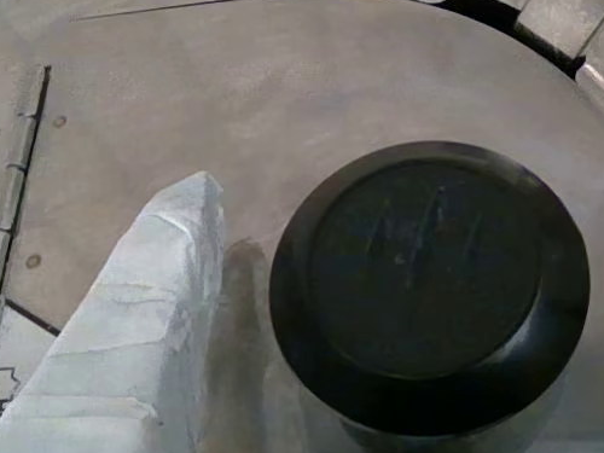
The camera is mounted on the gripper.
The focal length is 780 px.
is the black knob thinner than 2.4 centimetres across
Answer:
No.
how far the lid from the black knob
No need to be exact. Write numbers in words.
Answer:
Six centimetres.
